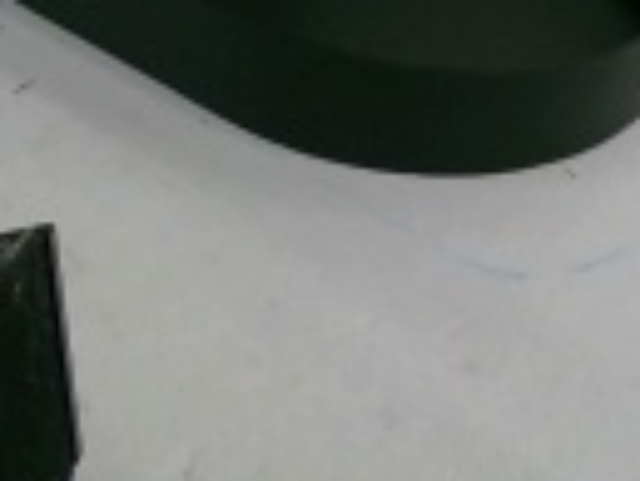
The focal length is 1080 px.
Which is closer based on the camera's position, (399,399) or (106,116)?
(399,399)

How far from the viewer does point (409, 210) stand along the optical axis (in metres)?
0.246

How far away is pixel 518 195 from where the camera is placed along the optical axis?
253 mm

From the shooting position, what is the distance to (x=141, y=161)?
25.0 cm

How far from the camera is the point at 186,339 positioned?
212 millimetres

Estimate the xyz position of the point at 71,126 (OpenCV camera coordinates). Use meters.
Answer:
(-0.057, -0.026, 0.256)

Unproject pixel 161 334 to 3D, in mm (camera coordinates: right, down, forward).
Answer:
(-31, 19, 213)

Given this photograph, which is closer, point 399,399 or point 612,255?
point 399,399

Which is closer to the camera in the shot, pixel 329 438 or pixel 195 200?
pixel 329 438

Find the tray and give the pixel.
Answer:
(424, 57)

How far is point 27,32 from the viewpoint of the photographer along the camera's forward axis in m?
0.281

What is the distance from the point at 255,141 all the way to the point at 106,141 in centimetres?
3.4

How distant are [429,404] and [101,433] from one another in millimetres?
62

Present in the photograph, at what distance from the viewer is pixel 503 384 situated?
0.692 feet

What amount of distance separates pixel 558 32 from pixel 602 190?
0.217 ft

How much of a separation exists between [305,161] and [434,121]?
0.032 m

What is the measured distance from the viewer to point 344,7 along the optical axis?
0.999ft

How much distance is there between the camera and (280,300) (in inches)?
8.74
